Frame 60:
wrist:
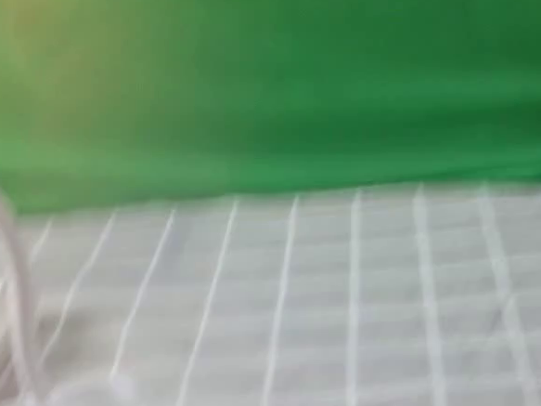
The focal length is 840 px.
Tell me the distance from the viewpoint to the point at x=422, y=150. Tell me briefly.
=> 654 millimeters, roughly.
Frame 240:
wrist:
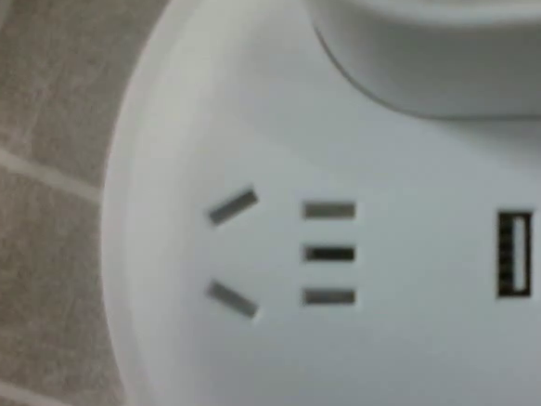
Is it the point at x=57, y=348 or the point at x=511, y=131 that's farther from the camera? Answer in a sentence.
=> The farther one is the point at x=57, y=348.
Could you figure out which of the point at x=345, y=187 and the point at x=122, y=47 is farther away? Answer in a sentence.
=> The point at x=122, y=47 is further.
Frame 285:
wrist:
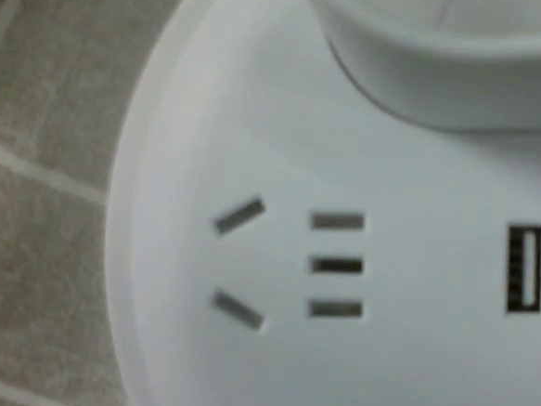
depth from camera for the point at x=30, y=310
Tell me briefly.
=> Approximately 156 millimeters.
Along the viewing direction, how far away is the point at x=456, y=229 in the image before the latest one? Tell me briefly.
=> Roughly 120 millimeters.
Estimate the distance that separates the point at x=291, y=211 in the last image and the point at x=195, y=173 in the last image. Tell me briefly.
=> Close to 15 millimeters.
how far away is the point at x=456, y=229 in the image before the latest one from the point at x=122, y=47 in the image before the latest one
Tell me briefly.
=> Close to 70 millimeters.
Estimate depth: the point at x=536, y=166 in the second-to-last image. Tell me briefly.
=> 118 millimeters, roughly.
